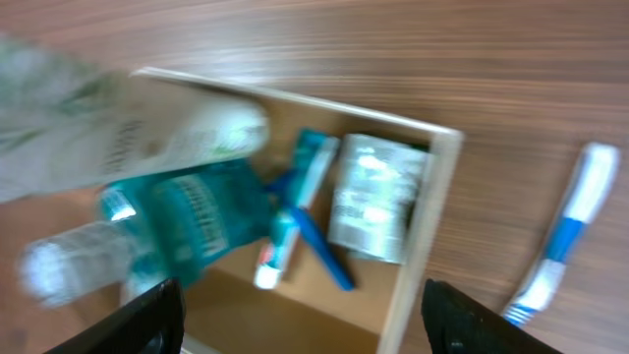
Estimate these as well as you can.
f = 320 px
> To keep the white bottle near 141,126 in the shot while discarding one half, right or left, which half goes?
Right
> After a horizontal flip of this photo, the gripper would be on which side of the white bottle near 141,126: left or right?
Left
